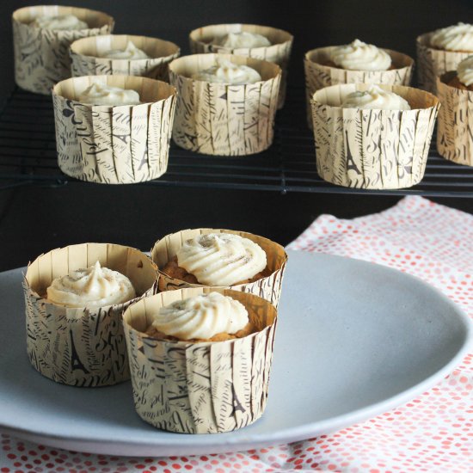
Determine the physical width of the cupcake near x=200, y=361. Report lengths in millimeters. 65 millimetres
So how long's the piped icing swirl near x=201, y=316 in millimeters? 42 millimetres
